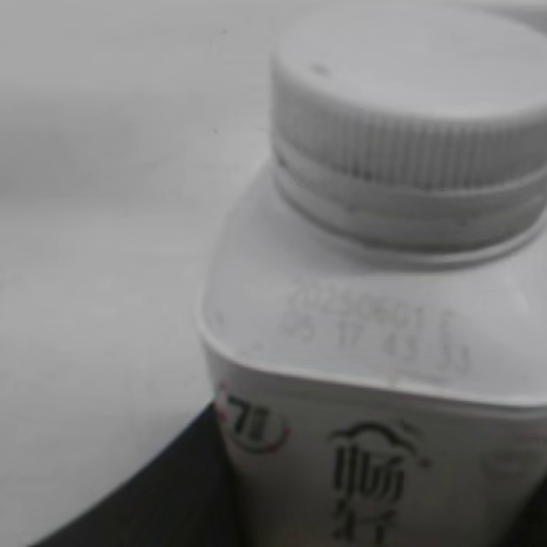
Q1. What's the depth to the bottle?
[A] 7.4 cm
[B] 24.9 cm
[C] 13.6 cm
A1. A

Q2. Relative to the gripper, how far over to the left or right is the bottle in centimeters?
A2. left 0.4 cm

